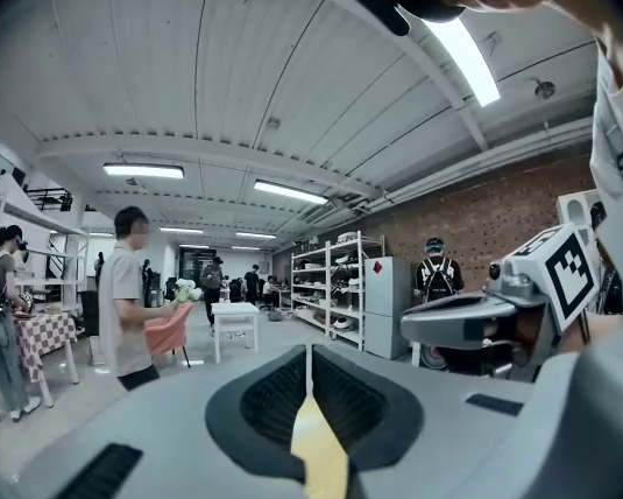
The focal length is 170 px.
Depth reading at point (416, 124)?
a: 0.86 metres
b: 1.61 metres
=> b
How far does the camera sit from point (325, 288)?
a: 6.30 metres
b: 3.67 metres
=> b
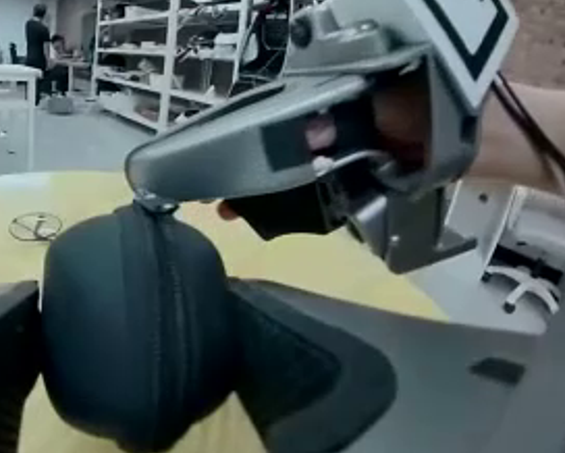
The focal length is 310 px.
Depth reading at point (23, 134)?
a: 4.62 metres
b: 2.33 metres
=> b
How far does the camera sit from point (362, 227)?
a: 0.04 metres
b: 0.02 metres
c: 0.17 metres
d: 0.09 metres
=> c
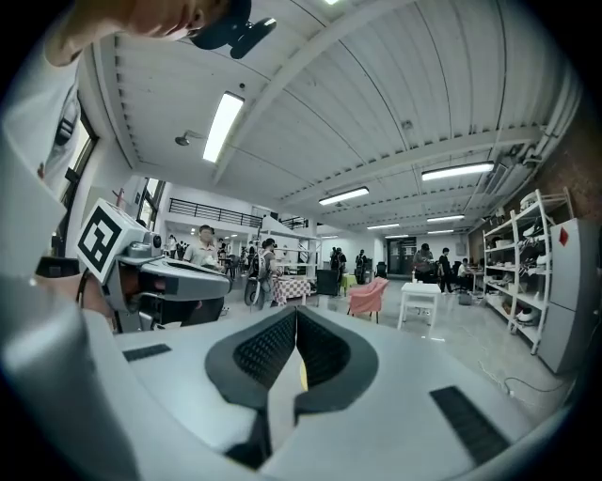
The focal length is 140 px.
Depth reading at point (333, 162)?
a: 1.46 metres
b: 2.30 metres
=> b
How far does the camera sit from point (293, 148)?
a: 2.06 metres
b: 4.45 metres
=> a
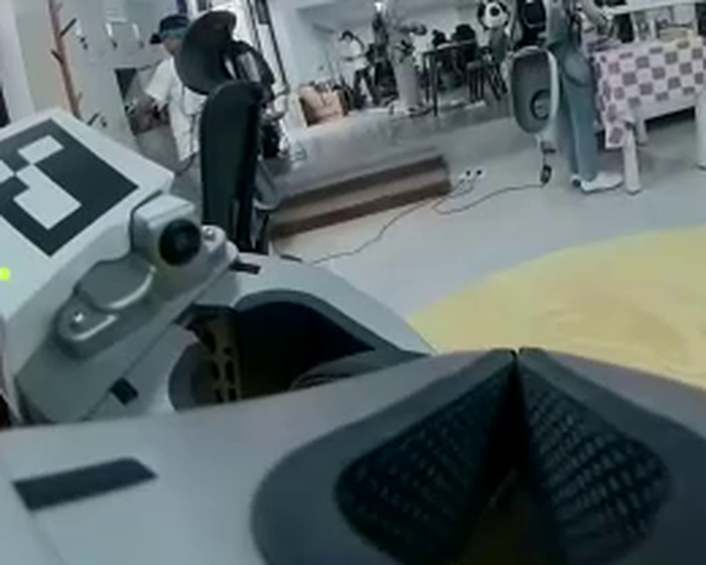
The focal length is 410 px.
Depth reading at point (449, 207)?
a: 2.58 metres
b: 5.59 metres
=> a
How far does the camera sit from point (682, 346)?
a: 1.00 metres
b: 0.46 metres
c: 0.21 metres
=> c
